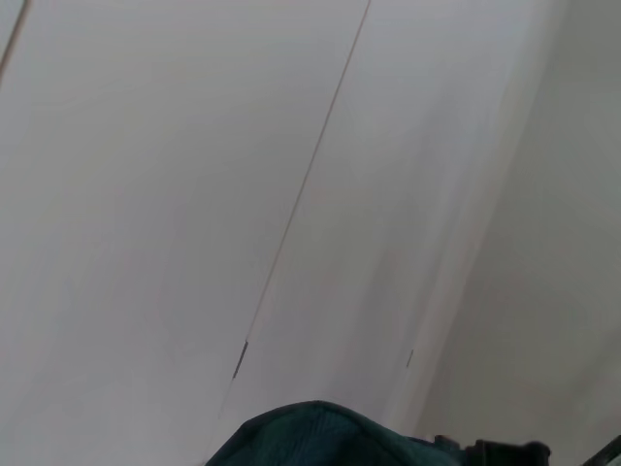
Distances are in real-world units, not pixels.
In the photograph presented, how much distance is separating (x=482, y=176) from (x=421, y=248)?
34.0 cm

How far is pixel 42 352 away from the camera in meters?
0.41

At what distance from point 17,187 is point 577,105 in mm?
1517

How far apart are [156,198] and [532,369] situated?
1.27 m

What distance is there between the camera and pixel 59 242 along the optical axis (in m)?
0.40

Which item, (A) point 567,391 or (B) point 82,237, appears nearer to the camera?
(B) point 82,237

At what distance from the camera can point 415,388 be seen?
138.4 centimetres

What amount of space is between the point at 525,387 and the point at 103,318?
128.0 cm

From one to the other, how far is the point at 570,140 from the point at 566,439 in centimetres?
74.6

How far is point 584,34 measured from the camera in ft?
5.19

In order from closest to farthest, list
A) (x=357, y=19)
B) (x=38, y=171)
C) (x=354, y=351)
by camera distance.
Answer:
(x=38, y=171) < (x=357, y=19) < (x=354, y=351)

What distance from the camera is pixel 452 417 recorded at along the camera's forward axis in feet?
5.01

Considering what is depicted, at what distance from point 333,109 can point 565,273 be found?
106.7 centimetres

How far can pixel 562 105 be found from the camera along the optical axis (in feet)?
5.15

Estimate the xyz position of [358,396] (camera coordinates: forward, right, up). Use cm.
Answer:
(102.3, 9.4, -27.8)

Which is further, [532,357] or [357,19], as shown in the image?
[532,357]

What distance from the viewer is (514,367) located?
149.5cm

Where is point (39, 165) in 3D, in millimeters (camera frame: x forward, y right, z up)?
(371, -165, 44)

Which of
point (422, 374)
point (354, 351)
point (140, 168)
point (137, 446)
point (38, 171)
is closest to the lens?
point (38, 171)

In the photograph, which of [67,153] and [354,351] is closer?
[67,153]

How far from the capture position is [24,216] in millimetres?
373

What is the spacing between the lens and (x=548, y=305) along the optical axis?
149.3cm

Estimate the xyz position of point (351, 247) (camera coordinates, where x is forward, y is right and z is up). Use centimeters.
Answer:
(81.0, 6.6, -1.6)
